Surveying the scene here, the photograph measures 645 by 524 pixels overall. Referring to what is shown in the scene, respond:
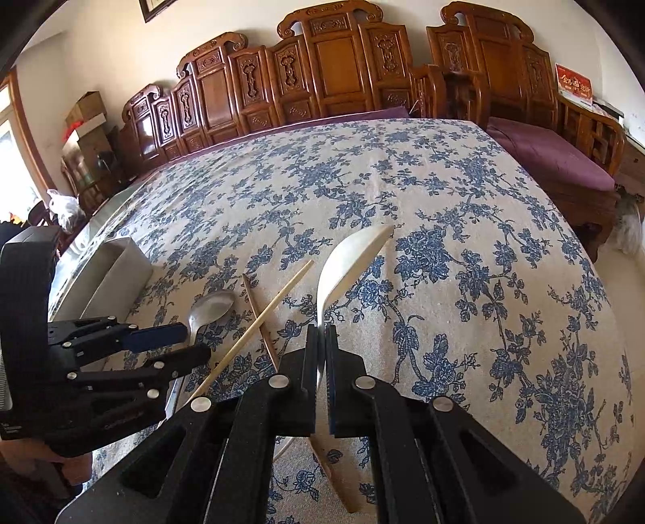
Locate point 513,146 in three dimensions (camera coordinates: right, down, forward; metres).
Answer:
(0.561, -0.367, 0.488)

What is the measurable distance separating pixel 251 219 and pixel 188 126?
4.750ft

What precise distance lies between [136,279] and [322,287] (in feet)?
0.832

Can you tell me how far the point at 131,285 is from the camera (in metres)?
0.234

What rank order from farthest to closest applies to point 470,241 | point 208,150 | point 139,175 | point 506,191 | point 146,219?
point 139,175, point 208,150, point 146,219, point 506,191, point 470,241

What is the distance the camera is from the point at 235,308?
20.2cm

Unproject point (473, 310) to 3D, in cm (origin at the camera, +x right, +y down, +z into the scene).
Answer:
(10.9, 2.7, 15.2)

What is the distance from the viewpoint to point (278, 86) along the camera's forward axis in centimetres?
98.4

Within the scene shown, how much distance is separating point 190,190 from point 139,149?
1660mm

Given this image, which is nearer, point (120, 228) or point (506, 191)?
point (506, 191)

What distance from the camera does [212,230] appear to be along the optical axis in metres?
0.299

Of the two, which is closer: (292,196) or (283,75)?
(292,196)

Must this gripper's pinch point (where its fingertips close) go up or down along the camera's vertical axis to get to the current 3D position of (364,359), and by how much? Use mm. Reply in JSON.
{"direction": "down", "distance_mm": 19}

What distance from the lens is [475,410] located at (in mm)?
108

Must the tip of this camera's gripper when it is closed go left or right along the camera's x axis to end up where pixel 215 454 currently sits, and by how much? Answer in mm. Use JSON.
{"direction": "left", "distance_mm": 33}

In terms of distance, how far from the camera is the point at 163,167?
1.263 meters

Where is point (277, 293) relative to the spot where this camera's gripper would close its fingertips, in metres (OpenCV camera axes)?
(-0.038, -0.019, 0.074)

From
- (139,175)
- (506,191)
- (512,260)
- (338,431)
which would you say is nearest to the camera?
(338,431)

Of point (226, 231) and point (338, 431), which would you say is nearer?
point (338, 431)

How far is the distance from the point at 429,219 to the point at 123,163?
7.343 ft

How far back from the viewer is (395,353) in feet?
0.484

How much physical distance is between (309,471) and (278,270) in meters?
0.164

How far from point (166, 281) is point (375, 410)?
0.274 m

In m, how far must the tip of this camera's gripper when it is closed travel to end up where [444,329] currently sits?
0.085

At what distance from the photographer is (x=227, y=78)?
986mm

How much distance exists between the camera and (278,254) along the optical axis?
0.777 feet

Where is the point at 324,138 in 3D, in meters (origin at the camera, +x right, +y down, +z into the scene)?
(0.006, -0.269, 0.451)
